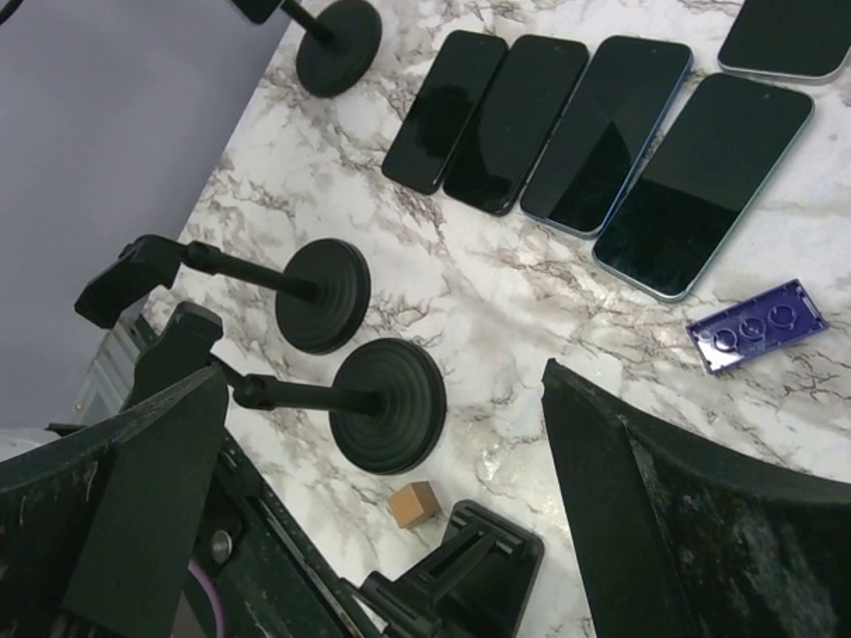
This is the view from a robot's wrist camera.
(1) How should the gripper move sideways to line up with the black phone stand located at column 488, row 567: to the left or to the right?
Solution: right
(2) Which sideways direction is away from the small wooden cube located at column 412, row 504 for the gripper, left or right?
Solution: left
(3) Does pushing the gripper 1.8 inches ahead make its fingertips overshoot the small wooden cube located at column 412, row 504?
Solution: no
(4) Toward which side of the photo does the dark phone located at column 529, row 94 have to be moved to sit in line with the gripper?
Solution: left
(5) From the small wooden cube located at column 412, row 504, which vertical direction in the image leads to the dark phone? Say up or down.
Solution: up
